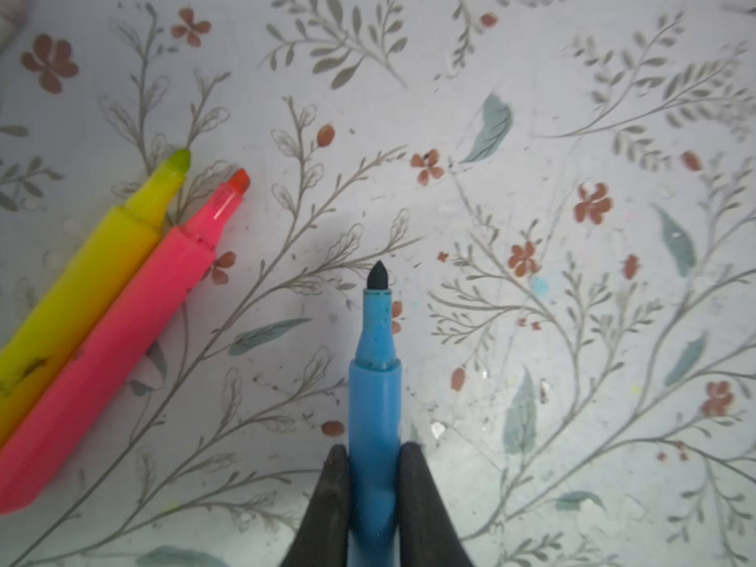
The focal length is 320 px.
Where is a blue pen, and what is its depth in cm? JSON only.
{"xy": [374, 373], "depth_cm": 8.3}
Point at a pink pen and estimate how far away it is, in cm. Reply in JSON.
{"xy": [34, 453], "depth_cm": 9.4}
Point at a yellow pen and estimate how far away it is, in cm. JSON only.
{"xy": [21, 371], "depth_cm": 9.3}
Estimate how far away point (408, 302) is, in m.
0.119
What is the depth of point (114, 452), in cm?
10.8
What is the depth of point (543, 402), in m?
0.125
